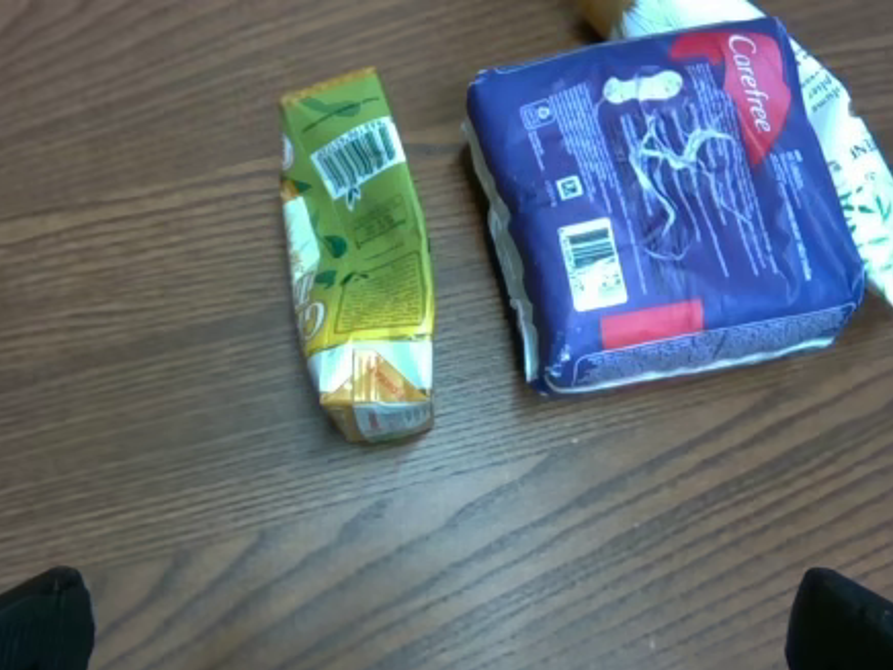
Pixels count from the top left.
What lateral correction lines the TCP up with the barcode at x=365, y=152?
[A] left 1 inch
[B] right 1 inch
A

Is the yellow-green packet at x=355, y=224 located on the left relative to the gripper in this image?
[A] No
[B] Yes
B

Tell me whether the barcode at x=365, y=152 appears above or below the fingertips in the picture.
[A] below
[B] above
B

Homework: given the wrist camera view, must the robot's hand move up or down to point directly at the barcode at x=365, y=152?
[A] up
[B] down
A

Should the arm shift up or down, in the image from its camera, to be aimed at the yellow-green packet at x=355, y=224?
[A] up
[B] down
A

